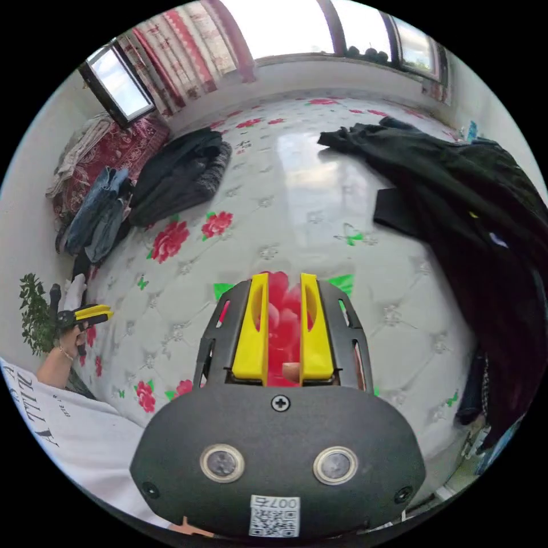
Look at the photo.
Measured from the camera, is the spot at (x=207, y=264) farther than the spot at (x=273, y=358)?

yes

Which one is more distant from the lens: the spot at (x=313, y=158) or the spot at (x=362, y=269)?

the spot at (x=313, y=158)

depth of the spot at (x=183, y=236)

0.430 meters

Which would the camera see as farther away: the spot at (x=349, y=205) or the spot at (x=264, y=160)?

the spot at (x=264, y=160)

